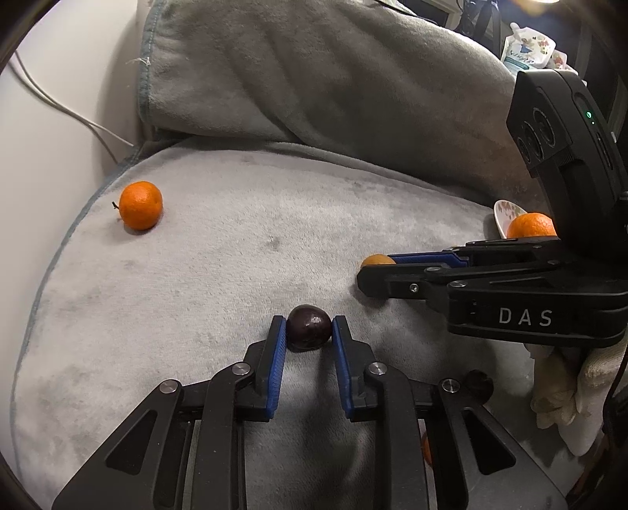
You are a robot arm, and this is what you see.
how much deeper in the frame is the spot at [414, 347] than the spot at [426, 403]
0.068 m
